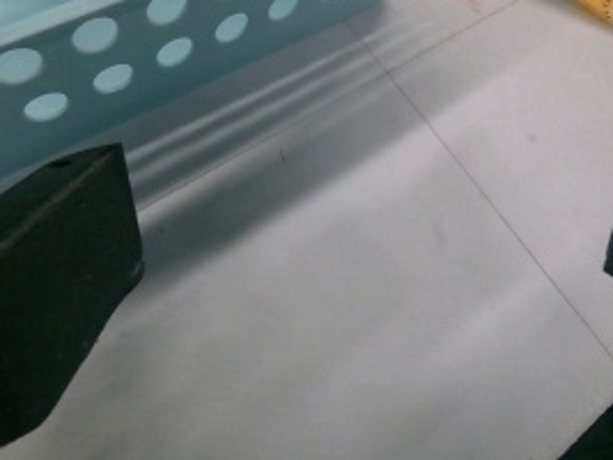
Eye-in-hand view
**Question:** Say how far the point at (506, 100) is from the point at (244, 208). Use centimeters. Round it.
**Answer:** 9 centimeters

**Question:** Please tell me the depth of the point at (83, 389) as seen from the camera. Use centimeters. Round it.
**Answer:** 11 centimeters

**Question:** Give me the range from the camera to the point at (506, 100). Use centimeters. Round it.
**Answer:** 15 centimeters

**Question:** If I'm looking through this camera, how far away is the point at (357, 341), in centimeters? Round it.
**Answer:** 12 centimeters

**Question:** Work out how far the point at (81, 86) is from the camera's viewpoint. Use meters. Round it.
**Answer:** 0.11 meters

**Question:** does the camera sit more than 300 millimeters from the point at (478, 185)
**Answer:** No

